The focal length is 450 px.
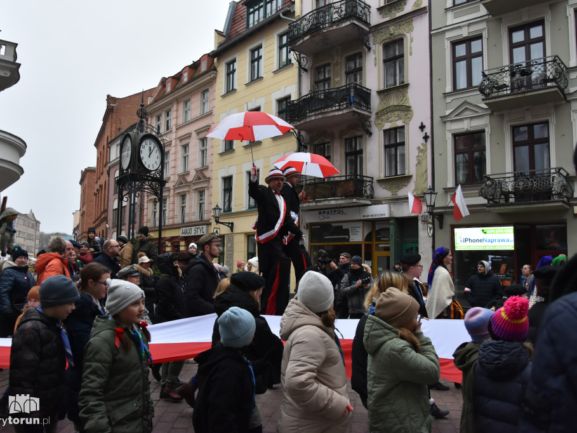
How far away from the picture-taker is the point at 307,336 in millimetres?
2908

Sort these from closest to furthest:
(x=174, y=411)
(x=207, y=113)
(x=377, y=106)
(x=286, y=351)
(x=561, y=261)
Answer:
(x=286, y=351)
(x=174, y=411)
(x=561, y=261)
(x=377, y=106)
(x=207, y=113)

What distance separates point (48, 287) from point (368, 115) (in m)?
18.5

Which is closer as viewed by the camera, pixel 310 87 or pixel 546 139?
pixel 546 139

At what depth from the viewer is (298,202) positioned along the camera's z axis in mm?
6656

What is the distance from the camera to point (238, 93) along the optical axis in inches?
1105

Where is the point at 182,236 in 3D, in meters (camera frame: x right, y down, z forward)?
(-7.55, 1.42, 31.93)

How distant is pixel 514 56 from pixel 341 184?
324 inches

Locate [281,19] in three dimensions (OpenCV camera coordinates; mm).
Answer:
(-400, -10945, 25170)

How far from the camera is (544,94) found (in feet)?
50.0

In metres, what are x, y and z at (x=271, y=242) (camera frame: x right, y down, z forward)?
(-0.23, 0.35, 6.13)

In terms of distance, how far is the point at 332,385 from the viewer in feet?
9.70

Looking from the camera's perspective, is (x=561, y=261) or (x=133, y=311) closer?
(x=133, y=311)

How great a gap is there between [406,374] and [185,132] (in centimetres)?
3153

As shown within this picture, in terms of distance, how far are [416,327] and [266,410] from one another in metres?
2.44

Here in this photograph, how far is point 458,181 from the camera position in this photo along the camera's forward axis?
695 inches

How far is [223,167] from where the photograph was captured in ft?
94.7

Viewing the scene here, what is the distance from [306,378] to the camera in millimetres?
2747

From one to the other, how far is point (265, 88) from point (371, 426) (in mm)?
24729

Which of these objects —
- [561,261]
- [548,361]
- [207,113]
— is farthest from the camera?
[207,113]

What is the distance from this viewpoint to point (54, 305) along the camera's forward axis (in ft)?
11.0

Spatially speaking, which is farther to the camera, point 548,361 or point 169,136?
point 169,136

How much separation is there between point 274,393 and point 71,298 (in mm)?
3088
